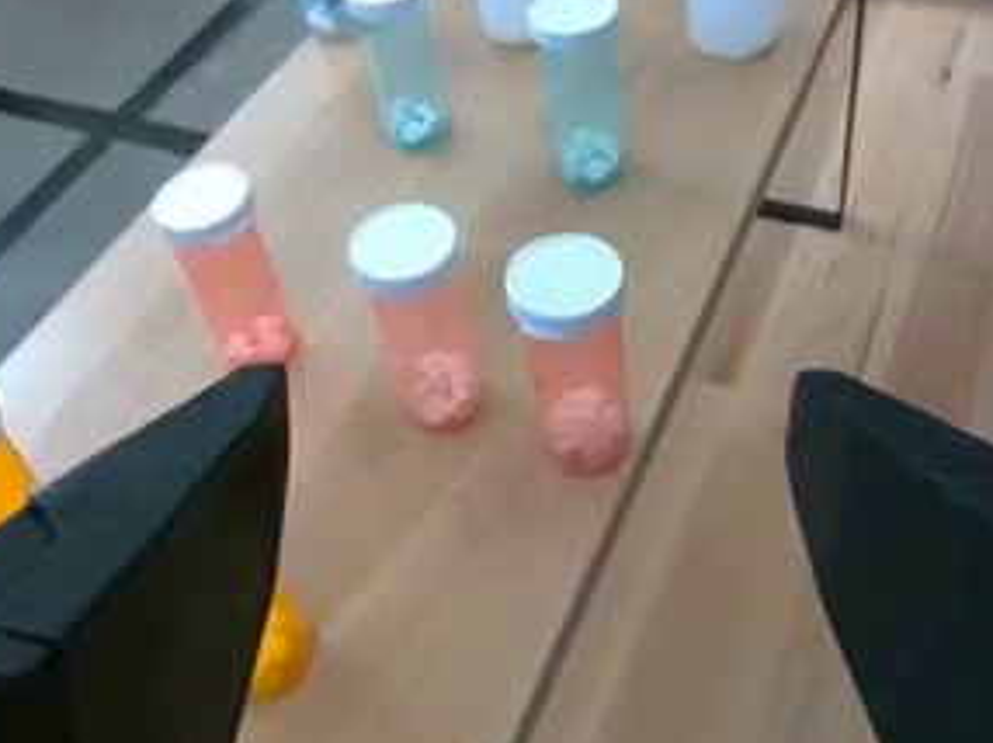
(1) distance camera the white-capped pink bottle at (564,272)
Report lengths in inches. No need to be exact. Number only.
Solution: 10
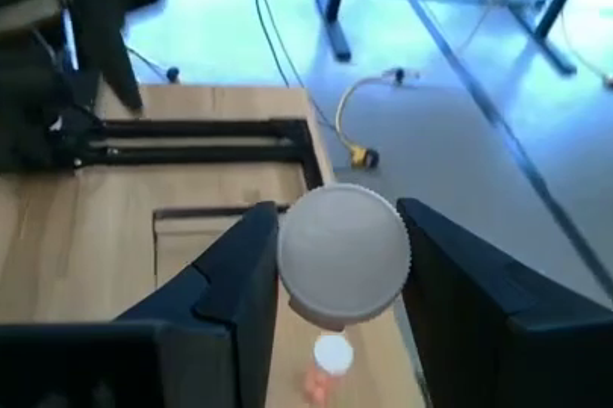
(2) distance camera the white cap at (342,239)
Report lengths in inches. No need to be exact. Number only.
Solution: 4
